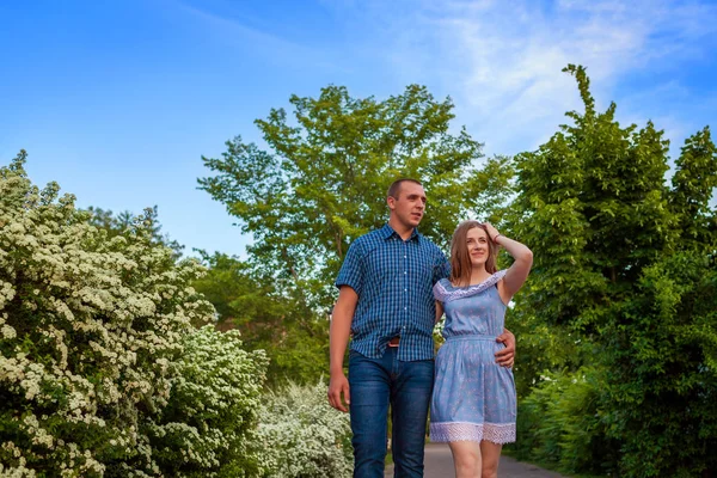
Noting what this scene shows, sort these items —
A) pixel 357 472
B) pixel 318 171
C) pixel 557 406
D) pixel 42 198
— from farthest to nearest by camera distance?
1. pixel 318 171
2. pixel 557 406
3. pixel 42 198
4. pixel 357 472

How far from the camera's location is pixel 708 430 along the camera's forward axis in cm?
1034

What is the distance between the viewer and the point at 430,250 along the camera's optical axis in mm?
5277

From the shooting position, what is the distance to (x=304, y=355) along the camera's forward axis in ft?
87.0

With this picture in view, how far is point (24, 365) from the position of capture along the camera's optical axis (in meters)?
5.32

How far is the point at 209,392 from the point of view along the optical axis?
9.59 metres

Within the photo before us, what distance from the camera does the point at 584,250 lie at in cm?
1541

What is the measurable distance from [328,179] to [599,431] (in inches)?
631

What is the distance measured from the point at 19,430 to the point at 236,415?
5.28 m

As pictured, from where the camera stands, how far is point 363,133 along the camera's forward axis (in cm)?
2909

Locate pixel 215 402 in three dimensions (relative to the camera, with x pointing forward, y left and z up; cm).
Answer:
(958, 171, -195)

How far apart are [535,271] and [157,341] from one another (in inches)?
396

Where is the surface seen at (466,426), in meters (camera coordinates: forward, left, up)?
(4.79, -0.65, -1.12)

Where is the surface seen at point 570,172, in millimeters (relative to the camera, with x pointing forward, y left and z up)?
(15125, -4006, 1253)

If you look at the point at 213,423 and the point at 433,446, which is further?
the point at 433,446

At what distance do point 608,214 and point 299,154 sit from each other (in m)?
15.4

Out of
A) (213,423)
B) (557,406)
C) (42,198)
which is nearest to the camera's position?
(42,198)

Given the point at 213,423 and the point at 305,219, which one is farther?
the point at 305,219

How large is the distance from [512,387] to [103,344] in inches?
125

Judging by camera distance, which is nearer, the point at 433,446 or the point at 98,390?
the point at 98,390

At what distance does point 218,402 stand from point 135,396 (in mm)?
3408

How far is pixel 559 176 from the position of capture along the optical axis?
15211 mm

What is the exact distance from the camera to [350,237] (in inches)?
1053
